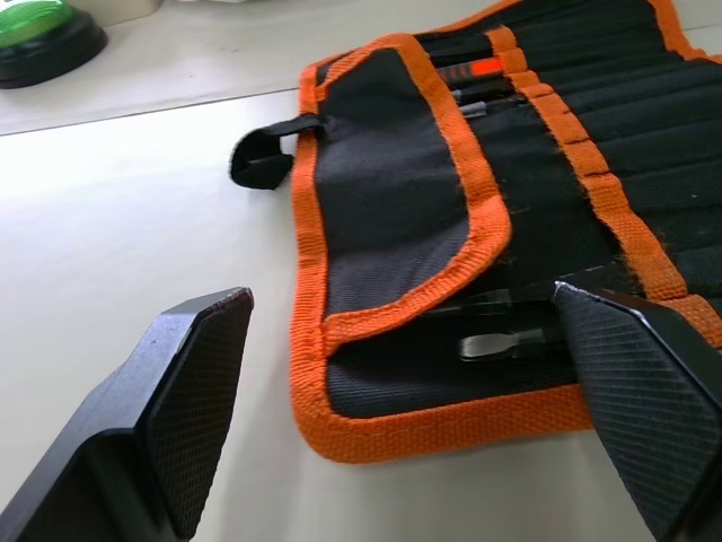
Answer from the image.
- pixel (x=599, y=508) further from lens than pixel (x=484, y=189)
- Nope
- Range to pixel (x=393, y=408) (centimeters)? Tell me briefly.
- Around 10 cm.
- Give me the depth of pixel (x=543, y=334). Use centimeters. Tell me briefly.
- Roughly 10 cm.
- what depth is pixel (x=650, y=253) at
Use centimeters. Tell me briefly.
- Its depth is about 11 cm.
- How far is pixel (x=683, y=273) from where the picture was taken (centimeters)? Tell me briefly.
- It's about 10 cm away.
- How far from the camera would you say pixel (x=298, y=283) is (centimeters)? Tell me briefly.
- I'd say 13 cm.
